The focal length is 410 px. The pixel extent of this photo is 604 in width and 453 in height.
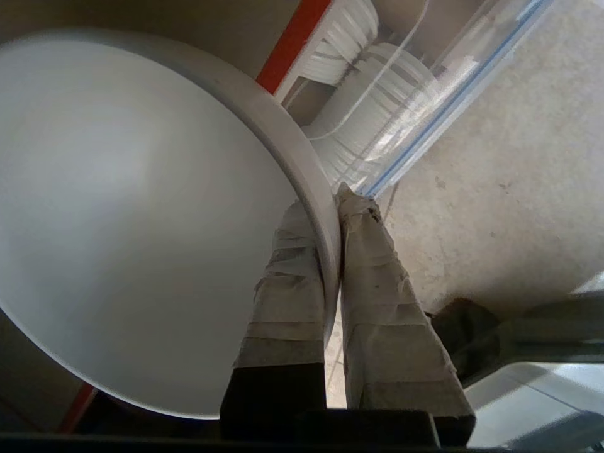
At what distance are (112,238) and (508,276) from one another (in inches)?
26.53

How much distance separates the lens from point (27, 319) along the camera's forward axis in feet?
0.458

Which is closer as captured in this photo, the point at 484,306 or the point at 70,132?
the point at 70,132

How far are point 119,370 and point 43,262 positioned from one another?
0.048 m

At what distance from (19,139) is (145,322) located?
7.7 centimetres

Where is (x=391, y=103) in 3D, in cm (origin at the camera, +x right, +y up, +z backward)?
(7.7, 10.6, -34.9)

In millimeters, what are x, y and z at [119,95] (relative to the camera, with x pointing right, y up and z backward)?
(-60, 43, -132)

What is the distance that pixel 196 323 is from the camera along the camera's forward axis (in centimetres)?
15.7

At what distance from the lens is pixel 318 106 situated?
1.247 ft

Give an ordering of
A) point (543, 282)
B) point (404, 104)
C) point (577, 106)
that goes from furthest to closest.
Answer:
1. point (543, 282)
2. point (577, 106)
3. point (404, 104)

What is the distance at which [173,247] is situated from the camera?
6.37 inches

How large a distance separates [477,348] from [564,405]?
0.362 ft

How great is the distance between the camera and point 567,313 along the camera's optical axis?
2.136 feet

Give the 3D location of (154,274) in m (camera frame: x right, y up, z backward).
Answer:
(-0.059, -0.019, -0.160)

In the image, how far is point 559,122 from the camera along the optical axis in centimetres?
56.6

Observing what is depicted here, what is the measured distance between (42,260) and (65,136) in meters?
0.046

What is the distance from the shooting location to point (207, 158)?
0.493 feet

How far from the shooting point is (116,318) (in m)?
0.154

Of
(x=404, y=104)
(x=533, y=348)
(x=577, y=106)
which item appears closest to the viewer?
(x=404, y=104)

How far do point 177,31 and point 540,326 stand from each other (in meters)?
0.519

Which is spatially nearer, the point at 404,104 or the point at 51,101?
the point at 51,101

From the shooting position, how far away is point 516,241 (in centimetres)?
65.1

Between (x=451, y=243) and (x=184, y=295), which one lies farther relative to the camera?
(x=451, y=243)
